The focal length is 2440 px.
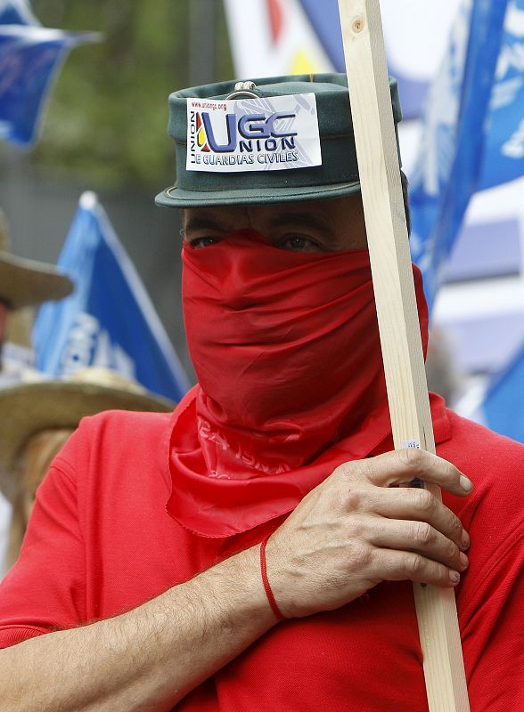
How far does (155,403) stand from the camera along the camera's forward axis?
8.21 meters

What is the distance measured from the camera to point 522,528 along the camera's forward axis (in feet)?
12.6

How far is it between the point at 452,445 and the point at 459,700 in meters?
0.71

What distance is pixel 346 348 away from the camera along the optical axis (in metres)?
4.02

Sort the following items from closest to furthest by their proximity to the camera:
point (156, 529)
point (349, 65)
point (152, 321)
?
point (349, 65) < point (156, 529) < point (152, 321)

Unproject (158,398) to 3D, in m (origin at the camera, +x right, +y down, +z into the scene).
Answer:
(-0.36, 0.15, 8.38)

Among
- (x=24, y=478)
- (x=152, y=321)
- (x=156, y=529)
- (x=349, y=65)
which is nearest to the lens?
(x=349, y=65)

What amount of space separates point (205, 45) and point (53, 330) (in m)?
11.3

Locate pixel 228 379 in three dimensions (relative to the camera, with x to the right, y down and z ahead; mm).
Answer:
(-56, 39, 4062)

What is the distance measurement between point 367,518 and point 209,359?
57 centimetres

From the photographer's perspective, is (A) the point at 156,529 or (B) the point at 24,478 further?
(B) the point at 24,478

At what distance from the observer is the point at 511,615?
3775mm

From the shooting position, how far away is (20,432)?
8430mm

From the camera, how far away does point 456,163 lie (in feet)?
22.0

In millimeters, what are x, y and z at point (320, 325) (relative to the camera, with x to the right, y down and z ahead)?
(96, -51, 4004)

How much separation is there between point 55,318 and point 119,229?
13.3 metres

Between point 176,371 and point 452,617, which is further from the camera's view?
point 176,371

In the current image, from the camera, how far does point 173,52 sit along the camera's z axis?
39406 mm

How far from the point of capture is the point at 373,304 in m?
4.05

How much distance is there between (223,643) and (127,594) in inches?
16.3

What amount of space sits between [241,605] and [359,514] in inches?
11.2

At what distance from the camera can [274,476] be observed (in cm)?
411

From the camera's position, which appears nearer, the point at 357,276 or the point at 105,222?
the point at 357,276
